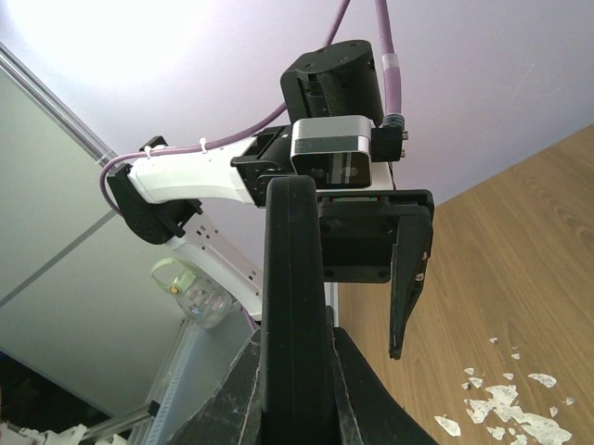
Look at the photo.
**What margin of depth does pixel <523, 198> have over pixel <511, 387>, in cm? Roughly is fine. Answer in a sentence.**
The depth of pixel <523, 198> minus the depth of pixel <511, 387> comes out to 20 cm.

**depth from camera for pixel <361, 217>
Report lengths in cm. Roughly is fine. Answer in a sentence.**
From the lens, pixel <361, 217> is about 23 cm away.

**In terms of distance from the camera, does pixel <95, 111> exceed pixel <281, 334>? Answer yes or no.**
Yes.

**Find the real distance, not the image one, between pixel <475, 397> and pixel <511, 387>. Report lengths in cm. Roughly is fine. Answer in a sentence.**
The Euclidean distance from pixel <475, 397> to pixel <511, 387> measures 4 cm.

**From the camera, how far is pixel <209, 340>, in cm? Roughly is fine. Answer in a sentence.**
The distance between the lens and pixel <209, 340> is 97 cm.

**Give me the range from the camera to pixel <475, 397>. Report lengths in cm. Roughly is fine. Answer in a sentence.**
From the lens, pixel <475, 397> is about 44 cm away.

